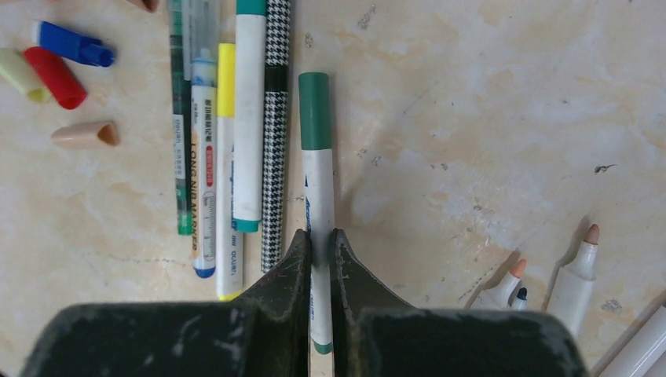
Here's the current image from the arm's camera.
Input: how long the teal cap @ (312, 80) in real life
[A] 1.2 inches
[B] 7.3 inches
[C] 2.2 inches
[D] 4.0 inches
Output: [A]
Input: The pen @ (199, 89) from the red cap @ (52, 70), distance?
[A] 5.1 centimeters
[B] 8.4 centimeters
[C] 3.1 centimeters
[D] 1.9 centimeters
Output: [B]
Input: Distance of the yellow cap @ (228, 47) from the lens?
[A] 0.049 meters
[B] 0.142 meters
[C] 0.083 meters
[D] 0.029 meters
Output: [B]
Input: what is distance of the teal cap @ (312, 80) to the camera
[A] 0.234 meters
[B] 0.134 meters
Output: [B]
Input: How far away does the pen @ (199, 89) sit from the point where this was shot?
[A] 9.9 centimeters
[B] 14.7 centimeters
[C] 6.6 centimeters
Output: [B]
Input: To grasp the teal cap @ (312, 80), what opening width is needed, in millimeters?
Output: 12 millimeters
